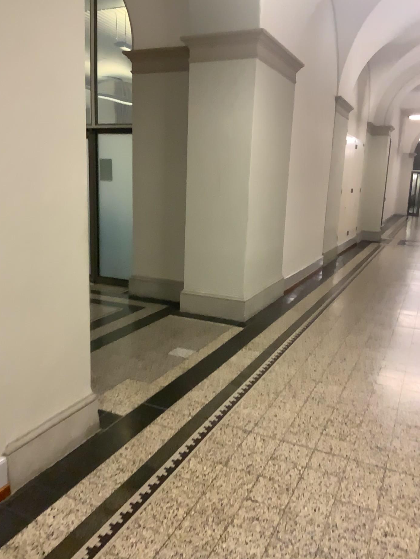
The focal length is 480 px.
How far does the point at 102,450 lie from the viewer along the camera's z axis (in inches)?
109

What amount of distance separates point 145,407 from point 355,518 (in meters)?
1.51

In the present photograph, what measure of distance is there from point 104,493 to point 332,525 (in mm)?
1105

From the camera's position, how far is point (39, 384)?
2557 millimetres

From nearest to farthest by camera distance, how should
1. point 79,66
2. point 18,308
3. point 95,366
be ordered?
point 18,308 → point 79,66 → point 95,366

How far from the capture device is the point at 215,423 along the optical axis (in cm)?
311

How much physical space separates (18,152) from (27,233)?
0.38 meters

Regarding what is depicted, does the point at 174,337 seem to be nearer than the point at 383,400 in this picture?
No

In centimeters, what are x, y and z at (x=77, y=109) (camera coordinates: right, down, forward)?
(-71, -91, 256)

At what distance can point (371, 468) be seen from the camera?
8.86ft

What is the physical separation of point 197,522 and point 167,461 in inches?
19.6

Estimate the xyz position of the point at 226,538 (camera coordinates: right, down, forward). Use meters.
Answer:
(0.07, 1.13, 2.13)

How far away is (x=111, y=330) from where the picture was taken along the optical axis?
482 cm

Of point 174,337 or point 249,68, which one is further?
point 249,68

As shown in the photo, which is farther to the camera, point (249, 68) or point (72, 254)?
point (249, 68)

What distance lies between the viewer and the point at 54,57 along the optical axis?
2.37m

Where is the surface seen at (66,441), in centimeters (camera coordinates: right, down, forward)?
(-82, 92, 275)

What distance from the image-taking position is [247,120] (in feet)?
16.2

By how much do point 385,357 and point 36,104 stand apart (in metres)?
3.50

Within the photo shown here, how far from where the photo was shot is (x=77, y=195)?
267 centimetres

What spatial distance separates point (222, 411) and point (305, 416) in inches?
22.0

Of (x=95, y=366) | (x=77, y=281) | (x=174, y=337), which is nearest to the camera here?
(x=77, y=281)

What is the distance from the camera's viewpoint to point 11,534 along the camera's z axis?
2120 mm
